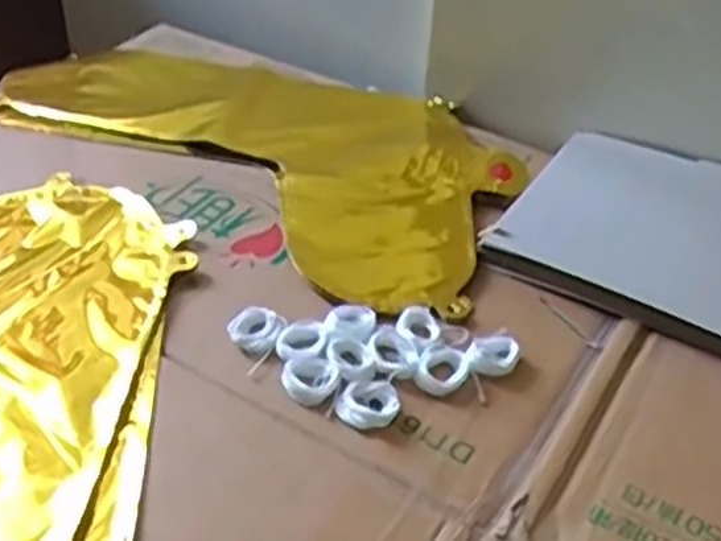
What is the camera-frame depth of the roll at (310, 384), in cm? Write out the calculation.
Opposite edges: (280, 381), (340, 381)
Real span parallel to the image plane ≈ 3.1 cm
Apparent span = 340 − 280 = 60 px
Focal length ≈ 910 px
Depth = focal length × real span / apparent span = 910 × 3.1 / 60 = 47.0 cm
